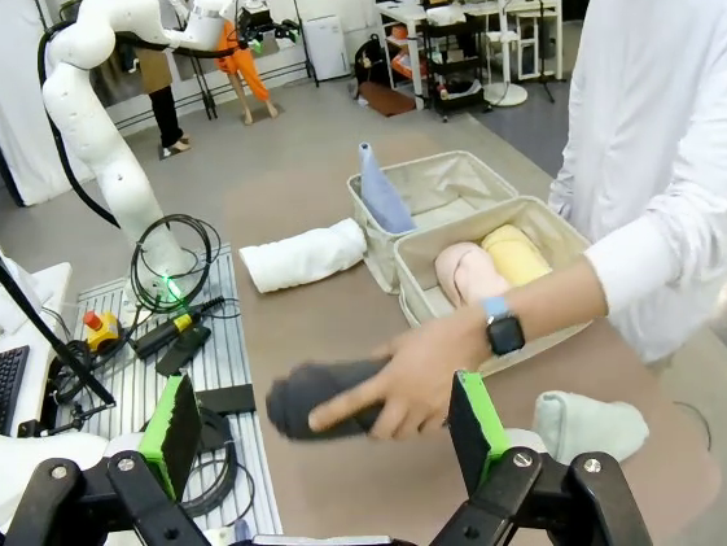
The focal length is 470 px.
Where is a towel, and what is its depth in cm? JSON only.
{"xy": [309, 257], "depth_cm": 88.4}
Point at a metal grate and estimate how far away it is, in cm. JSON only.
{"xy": [219, 367], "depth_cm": 97.6}
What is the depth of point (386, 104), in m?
3.529
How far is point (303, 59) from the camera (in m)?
4.278
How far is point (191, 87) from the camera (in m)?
4.115
